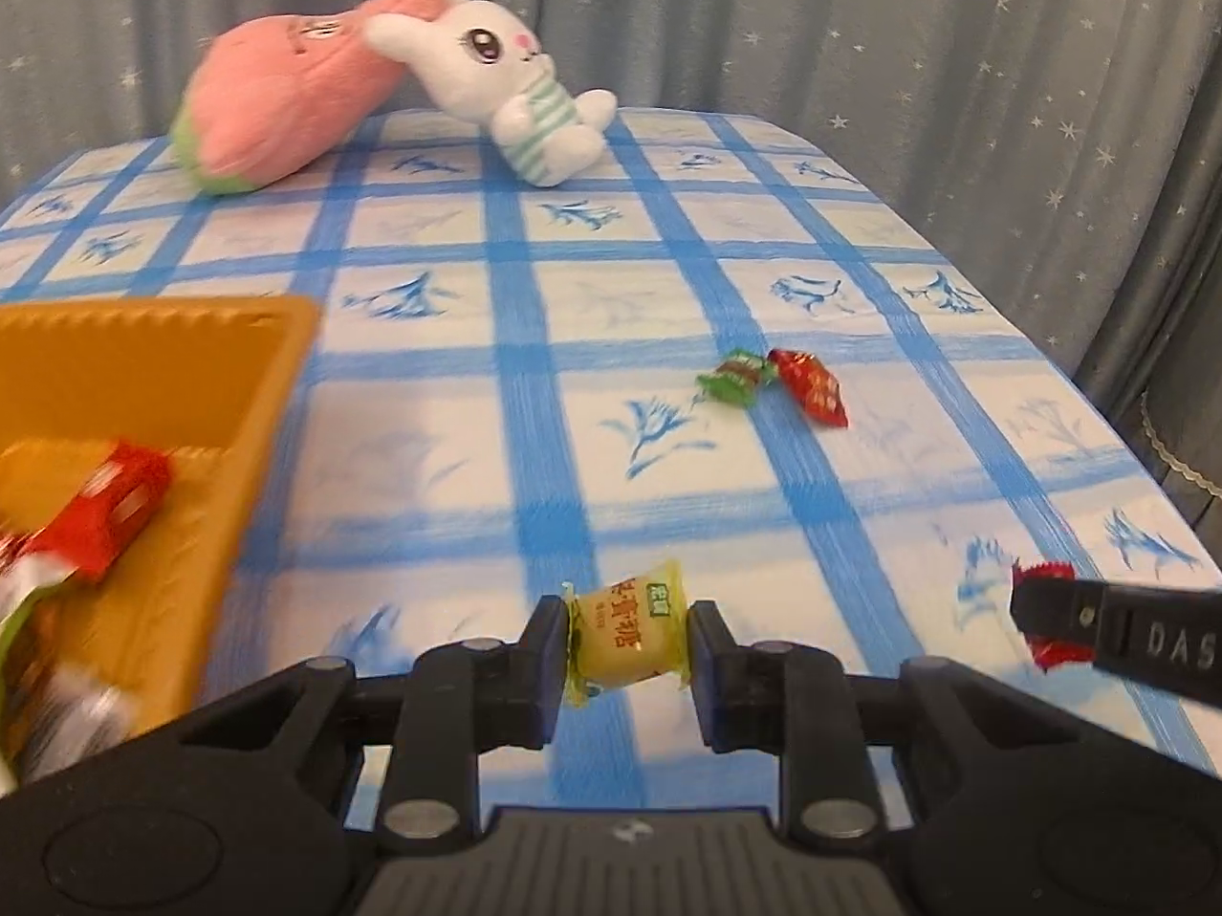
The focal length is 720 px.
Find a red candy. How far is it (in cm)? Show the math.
Pixel: (806, 378)
Endpoints: (788, 350), (842, 427)
Span in the image = sqrt((842 - 788)^2 + (427 - 350)^2) = 94 px
Real span ≈ 4.7 cm
Distance from the camera = focal length * real span / span in the image = 720 * 4.7 / 94 = 36.0 cm
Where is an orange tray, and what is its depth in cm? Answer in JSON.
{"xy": [20, 395], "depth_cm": 24.8}
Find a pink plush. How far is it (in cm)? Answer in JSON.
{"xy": [280, 89], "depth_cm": 41.0}
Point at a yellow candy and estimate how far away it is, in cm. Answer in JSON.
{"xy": [626, 628], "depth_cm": 14.3}
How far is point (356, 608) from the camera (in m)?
0.236
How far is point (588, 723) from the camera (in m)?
0.217
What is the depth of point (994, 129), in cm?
90.2
